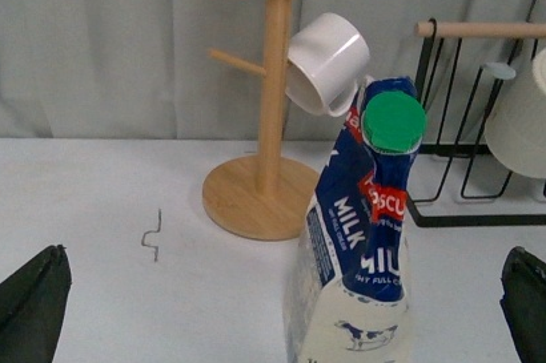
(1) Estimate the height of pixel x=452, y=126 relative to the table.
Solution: It's 3.8 cm up.
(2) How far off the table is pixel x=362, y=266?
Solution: Its height is 12.9 cm.
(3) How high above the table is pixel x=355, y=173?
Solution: It's 13.9 cm up.
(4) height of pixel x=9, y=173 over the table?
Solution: It's 0.0 cm up.
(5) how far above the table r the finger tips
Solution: The drop is 26.1 cm.
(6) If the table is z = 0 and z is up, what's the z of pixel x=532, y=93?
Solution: Its height is 14.4 cm.
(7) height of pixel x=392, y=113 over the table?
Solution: Its height is 20.4 cm.
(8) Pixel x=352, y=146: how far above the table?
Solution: It's 15.0 cm up.
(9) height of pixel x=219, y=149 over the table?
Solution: Its height is 0.0 cm.
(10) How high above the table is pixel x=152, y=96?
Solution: Its height is 6.3 cm.
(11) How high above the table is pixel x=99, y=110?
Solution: Its height is 4.5 cm.
